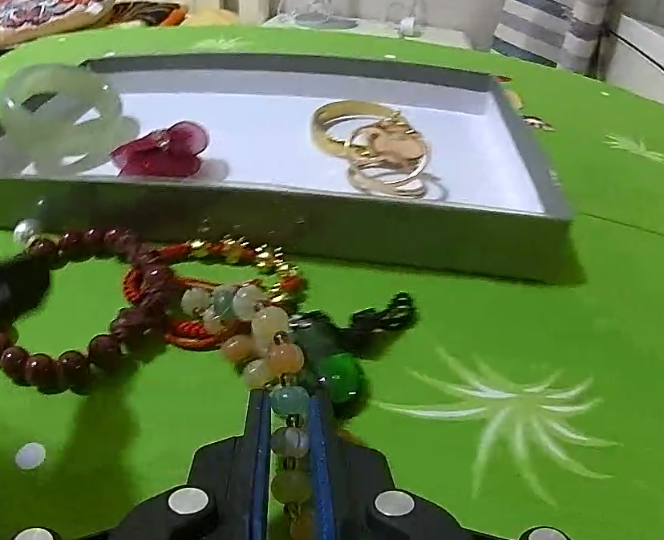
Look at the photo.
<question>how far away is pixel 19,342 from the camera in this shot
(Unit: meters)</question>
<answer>Somewhere near 0.154 meters.</answer>
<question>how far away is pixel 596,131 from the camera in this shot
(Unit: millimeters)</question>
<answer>Approximately 336 millimeters.</answer>
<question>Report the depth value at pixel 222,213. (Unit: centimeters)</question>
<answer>Depth: 18.6 centimeters.</answer>
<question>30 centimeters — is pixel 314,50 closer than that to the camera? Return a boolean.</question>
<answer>False</answer>
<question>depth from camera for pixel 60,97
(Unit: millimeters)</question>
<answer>It's roughly 286 millimeters from the lens.</answer>
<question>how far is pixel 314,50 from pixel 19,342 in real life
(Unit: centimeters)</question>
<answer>~37.0 centimeters</answer>
